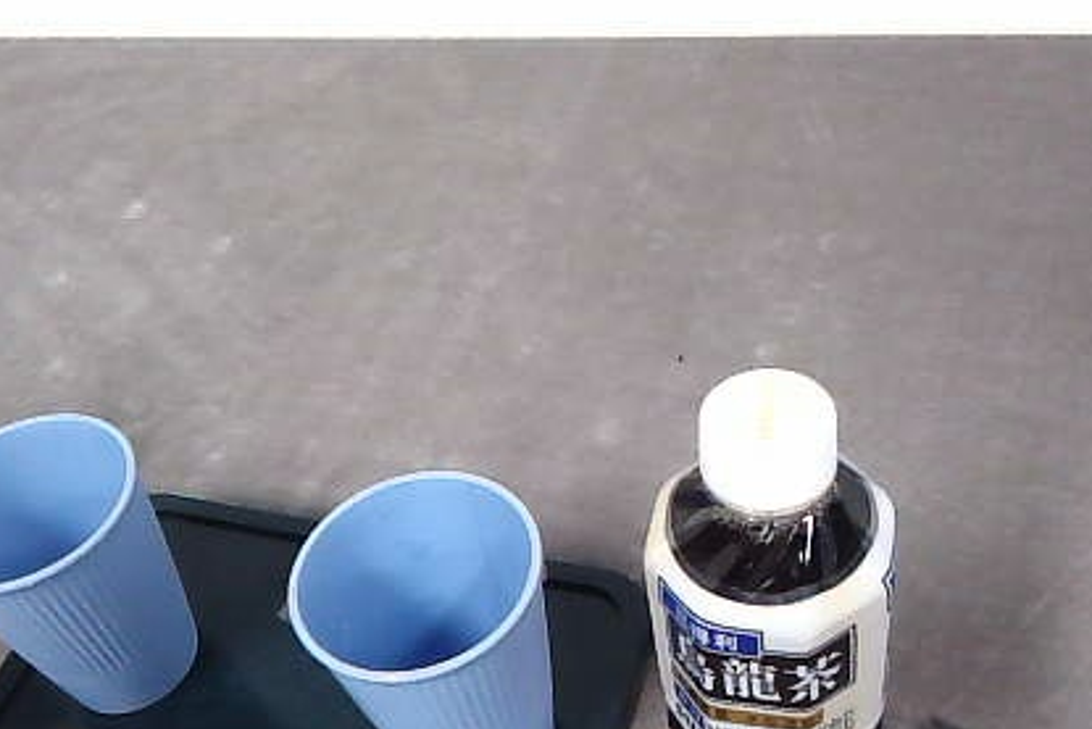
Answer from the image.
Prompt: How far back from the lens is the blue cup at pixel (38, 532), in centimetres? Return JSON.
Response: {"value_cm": 46.7}

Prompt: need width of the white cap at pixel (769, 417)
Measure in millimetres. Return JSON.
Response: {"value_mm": 29}

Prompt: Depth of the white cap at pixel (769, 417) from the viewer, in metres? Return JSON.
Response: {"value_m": 0.264}

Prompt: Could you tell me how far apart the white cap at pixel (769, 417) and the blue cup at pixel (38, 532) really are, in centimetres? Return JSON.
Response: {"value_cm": 31.7}

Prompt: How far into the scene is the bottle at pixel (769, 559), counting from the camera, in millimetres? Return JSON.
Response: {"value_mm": 273}

